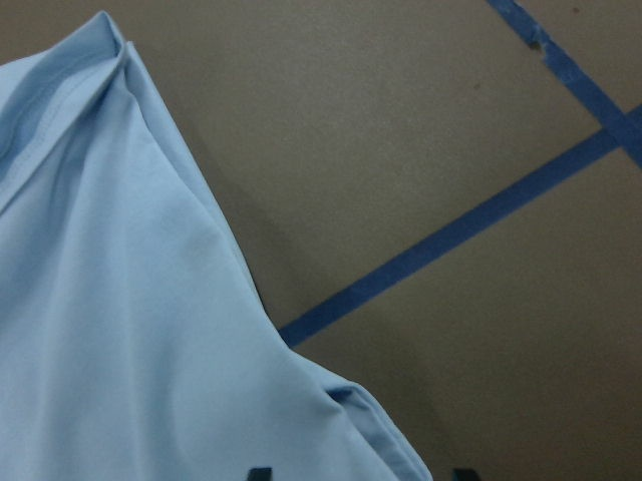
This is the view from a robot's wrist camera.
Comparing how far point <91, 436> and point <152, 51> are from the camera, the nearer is point <91, 436>.
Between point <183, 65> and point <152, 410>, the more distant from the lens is point <183, 65>.
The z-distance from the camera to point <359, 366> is 196 millimeters.
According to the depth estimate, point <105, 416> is 207 millimeters from the camera.
